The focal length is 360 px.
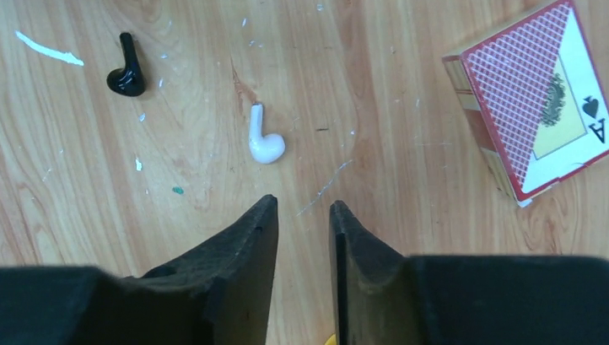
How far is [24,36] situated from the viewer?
0.600ft

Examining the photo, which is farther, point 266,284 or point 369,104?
point 369,104

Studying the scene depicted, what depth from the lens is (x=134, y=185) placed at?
20.4 cm

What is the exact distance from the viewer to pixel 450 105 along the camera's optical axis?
0.20 m

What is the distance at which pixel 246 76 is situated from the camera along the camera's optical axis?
0.19m

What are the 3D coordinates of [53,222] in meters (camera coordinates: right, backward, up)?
(-0.140, -0.206, -0.028)

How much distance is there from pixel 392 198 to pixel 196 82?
0.422 ft

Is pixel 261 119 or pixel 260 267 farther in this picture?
pixel 261 119

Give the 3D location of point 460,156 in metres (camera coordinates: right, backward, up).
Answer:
(0.092, -0.210, 0.010)

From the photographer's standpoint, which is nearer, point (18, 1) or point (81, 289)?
point (81, 289)

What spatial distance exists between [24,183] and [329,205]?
0.17 meters

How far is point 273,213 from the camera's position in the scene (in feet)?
0.46

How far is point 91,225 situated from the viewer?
0.21 meters

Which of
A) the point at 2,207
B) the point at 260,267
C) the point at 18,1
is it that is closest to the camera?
the point at 260,267

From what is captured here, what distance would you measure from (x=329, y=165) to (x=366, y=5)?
8.9 centimetres

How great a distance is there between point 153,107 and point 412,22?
14.7 cm

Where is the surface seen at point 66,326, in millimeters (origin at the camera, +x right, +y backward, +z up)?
(-21, -32, -13)

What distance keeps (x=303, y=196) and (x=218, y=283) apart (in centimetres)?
14.4

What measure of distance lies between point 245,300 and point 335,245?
0.03 metres

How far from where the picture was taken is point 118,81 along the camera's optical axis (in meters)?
0.18

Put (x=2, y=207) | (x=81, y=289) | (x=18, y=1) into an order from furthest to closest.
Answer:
(x=2, y=207) → (x=18, y=1) → (x=81, y=289)

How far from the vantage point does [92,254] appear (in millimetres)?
211

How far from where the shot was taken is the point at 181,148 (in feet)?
0.66
